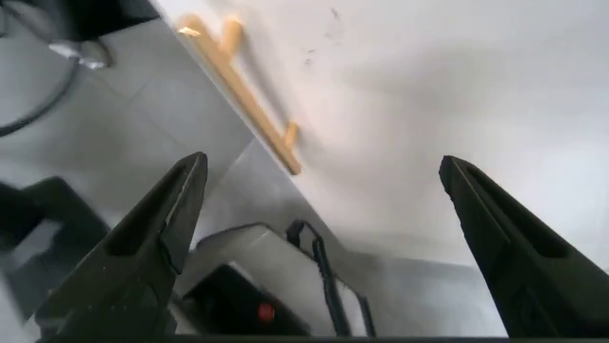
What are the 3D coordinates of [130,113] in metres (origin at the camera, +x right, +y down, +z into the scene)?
(-0.399, -0.133, 0.717)

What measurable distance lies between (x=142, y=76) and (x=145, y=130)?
0.131 m

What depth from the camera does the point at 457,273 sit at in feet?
2.353

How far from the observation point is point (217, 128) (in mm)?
910

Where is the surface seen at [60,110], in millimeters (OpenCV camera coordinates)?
(-485, -122, 617)

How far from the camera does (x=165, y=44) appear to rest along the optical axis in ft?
2.282

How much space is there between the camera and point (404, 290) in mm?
734

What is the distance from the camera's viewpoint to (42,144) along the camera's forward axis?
0.621 metres

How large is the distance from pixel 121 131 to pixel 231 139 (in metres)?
0.320

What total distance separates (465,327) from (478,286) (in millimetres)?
93

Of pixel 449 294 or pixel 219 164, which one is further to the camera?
pixel 219 164

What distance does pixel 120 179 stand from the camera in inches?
30.54

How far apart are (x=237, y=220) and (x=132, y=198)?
298 millimetres

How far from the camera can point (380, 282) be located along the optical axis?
75.8cm

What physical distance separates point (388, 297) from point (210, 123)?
657 millimetres

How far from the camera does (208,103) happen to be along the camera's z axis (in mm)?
853

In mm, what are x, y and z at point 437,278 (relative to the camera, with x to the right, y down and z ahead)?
(311, 249, 720)

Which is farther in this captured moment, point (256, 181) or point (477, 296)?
point (256, 181)

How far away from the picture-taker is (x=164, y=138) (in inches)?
31.77

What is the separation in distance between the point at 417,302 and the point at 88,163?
81.6 centimetres
